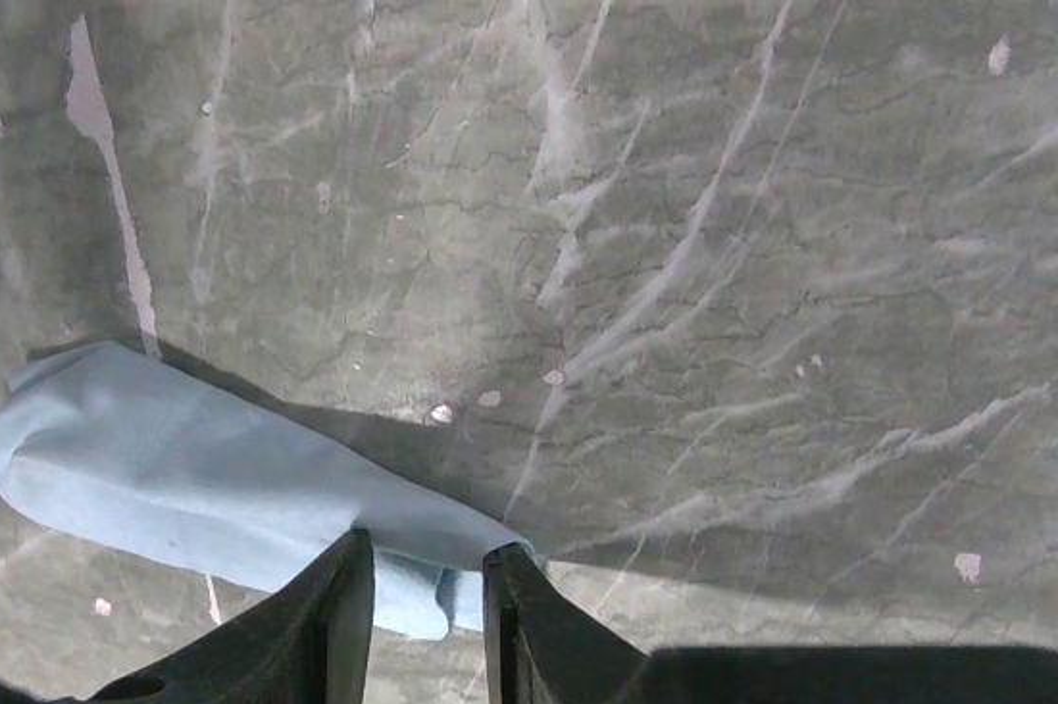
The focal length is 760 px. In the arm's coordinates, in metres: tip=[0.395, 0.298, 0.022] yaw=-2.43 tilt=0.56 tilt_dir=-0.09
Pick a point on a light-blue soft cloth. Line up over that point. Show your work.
Light-blue soft cloth: pixel (110, 447)
Spot straight below the gripper: (441, 541)
Gap right in the image ≈ -0.078 m
Gap up in the image ≈ 0.008 m
Image right, in the arm's axes = (cos(yaw), sin(yaw)) = (cos(-2.43), sin(-2.43)) = (-0.757, -0.653)
Image up, in the arm's axes = (-sin(yaw), cos(yaw)) = (0.653, -0.757)
Move = gap right × image right + gap up × image up = -0.078 × (-0.757, -0.653) + 0.008 × (0.653, -0.757) = (0.064, 0.045) m
New position = tip + move = (0.395, 0.298) + (0.064, 0.045) = (0.459, 0.343) m
Length of the move = √(0.064² + 0.045²) = 0.078 m
Lined up before the move (within 0.02 m)? 0.078 ≥ 0.02, so no
